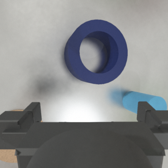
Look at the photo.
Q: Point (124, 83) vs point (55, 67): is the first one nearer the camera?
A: nope
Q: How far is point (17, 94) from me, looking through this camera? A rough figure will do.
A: 27 centimeters
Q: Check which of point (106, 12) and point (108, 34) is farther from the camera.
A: point (106, 12)
